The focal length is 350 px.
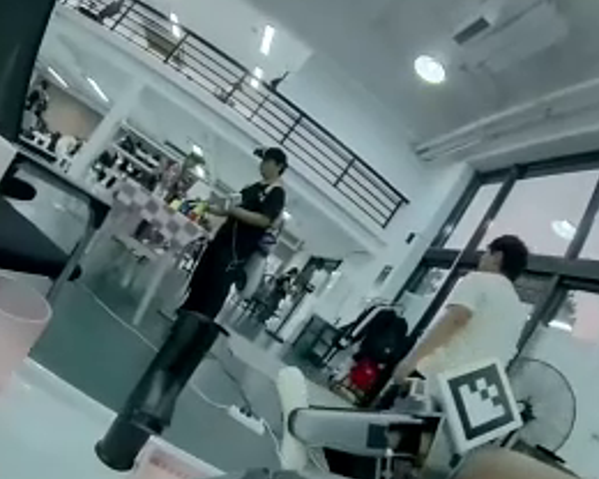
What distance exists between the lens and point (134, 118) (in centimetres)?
525.1

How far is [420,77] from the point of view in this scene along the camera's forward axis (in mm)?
5262

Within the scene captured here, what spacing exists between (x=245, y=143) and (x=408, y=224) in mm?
3010

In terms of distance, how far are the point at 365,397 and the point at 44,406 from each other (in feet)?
14.635

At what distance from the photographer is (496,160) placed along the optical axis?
5107 mm

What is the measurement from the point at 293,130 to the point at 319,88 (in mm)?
890

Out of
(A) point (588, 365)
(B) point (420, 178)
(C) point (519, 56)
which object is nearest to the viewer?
(A) point (588, 365)

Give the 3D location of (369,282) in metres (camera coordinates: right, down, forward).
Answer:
(1.170, 0.693, 5.698)

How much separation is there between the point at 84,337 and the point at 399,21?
17.780 feet

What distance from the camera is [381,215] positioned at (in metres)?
6.043

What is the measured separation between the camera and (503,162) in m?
5.038

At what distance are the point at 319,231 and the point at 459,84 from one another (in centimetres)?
323.6

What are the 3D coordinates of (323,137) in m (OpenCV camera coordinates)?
(0.411, -1.722, 5.824)

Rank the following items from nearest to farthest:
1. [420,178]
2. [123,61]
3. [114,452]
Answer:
1. [114,452]
2. [123,61]
3. [420,178]

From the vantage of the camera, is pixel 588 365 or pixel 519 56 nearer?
pixel 588 365

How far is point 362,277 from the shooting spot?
5727mm

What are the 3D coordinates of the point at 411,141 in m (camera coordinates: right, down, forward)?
(2.025, -1.803, 6.245)

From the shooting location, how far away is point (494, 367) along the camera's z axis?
0.270 metres

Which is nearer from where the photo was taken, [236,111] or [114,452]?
[114,452]

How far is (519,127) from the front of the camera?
15.064 feet

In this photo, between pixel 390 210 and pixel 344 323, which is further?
pixel 390 210

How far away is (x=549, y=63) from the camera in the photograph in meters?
3.787

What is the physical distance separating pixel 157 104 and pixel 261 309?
3.702m
